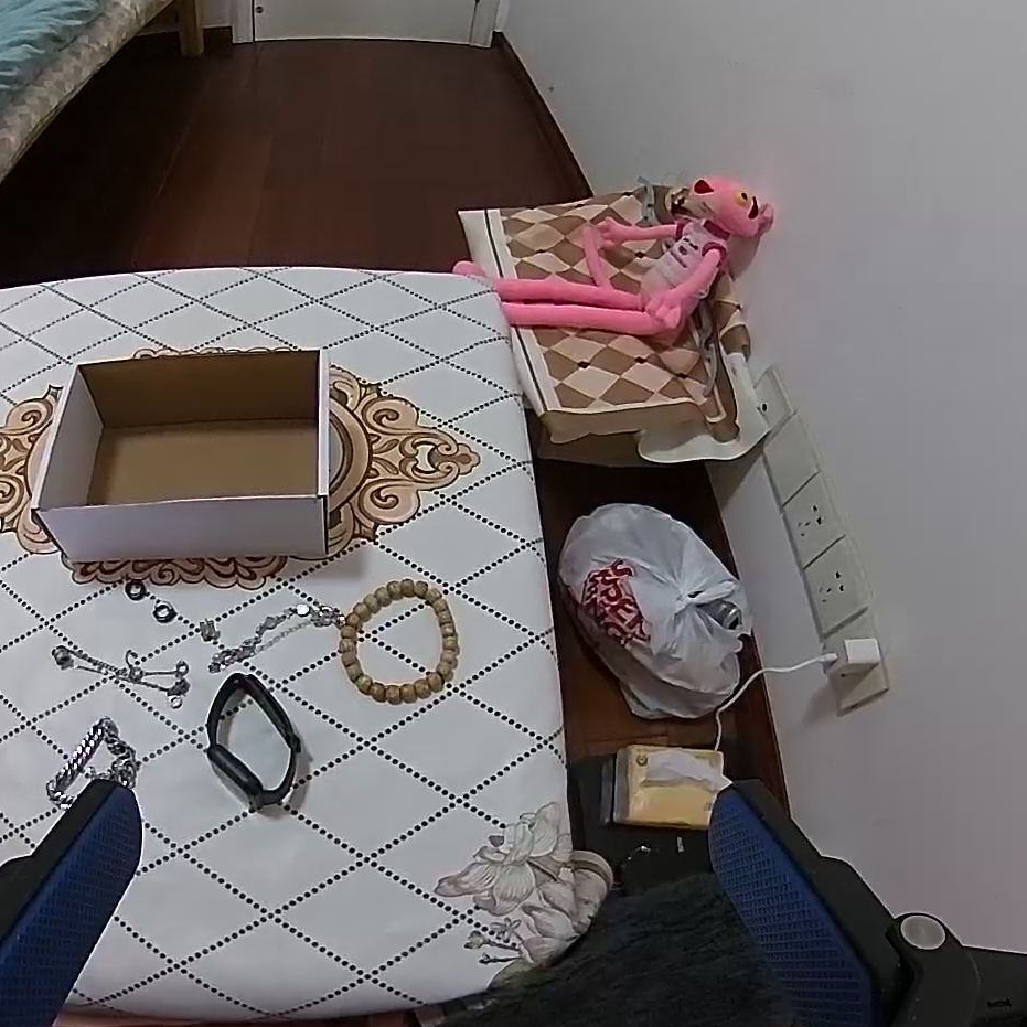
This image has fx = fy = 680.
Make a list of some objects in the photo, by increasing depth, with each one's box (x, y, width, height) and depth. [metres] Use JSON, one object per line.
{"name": "silver chain bracelet", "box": [45, 717, 92, 88], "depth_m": 0.370}
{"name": "silver chain bracelet", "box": [52, 643, 138, 65], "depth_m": 0.390}
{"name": "black fitness band", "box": [207, 672, 95, 139], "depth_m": 0.392}
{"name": "silver chain bracelet", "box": [208, 601, 135, 71], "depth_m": 0.413}
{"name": "white cardboard box", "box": [32, 351, 299, 212], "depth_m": 0.463}
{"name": "white charger plug", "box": [827, 638, 54, 36], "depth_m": 0.592}
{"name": "white power outlet", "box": [827, 611, 62, 103], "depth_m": 0.650}
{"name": "white power outlet", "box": [803, 537, 66, 101], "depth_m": 0.677}
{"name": "white power outlet", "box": [783, 472, 63, 96], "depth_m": 0.715}
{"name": "pink panther plush toy", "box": [456, 178, 318, 161], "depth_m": 0.735}
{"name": "white plastic bag", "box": [559, 504, 190, 214], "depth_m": 0.746}
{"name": "white power outlet", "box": [762, 415, 58, 90], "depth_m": 0.754}
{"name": "white power outlet", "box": [753, 366, 41, 68], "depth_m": 0.777}

